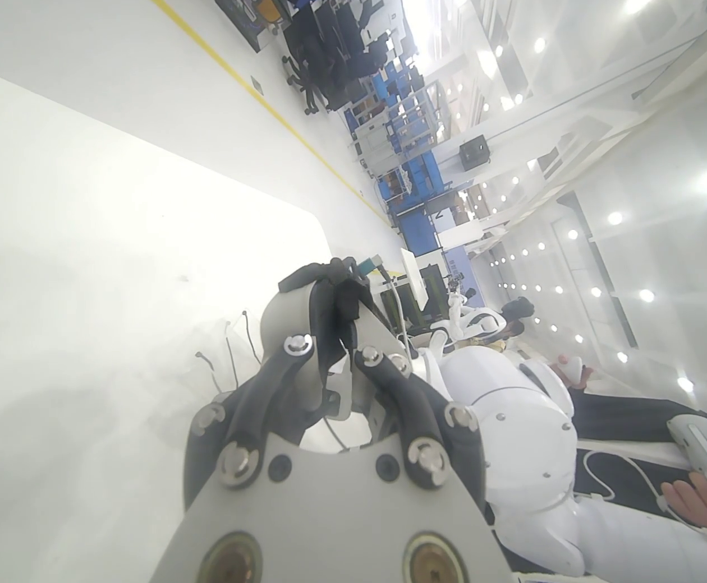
- lens-to-spot at pixel <561, 180> distance: 4.91m
- the spot at pixel <493, 280> depth from viewpoint: 6.53m
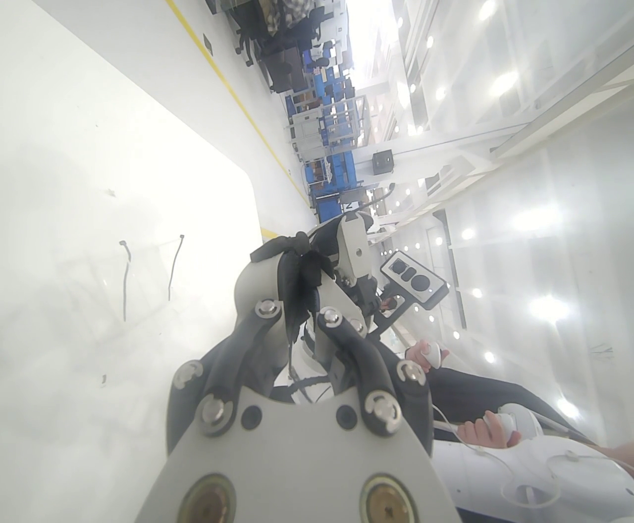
- lens-to-spot at pixel <457, 28> distance: 4.26m
- the spot at pixel <257, 60> depth from viewpoint: 3.17m
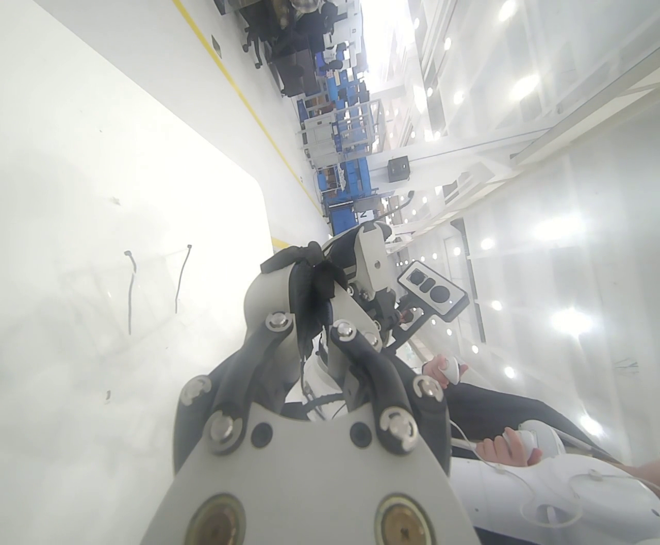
- lens-to-spot at pixel <93, 422> distance: 0.21m
- the spot at pixel <214, 179> depth from viewpoint: 0.48m
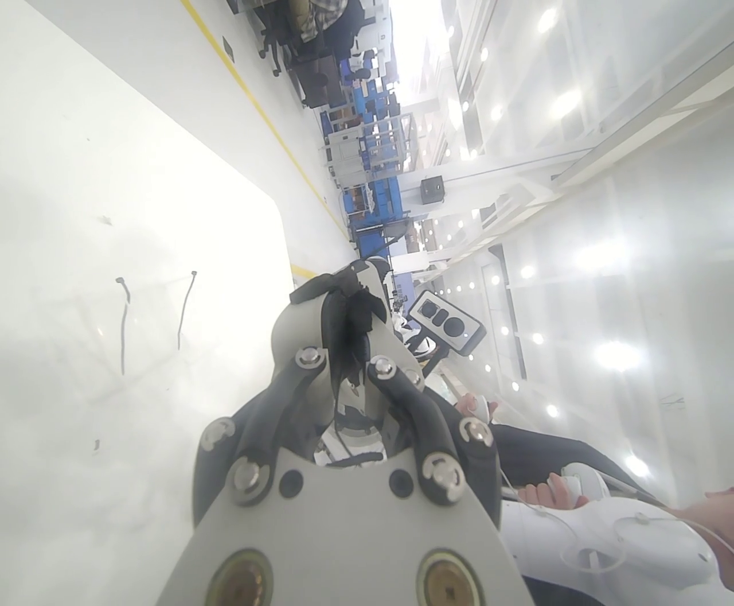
- lens-to-spot at pixel <633, 382> distance: 3.87m
- the spot at pixel <656, 168> depth from viewpoint: 3.37m
